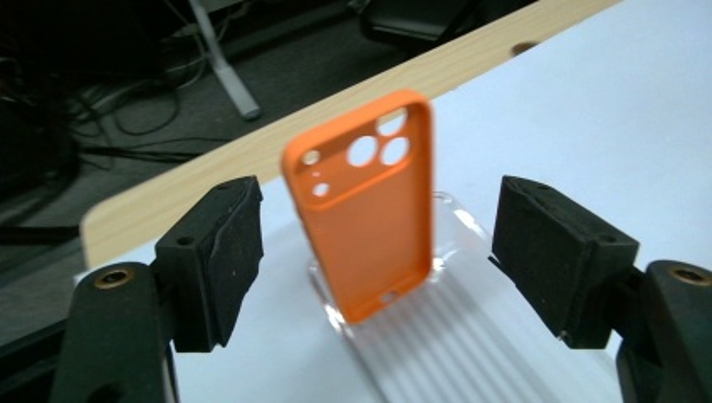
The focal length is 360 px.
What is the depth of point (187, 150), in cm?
130.5
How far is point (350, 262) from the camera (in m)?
0.22
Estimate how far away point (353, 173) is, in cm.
17.9
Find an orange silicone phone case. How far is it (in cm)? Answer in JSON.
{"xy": [360, 183], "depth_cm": 18.6}
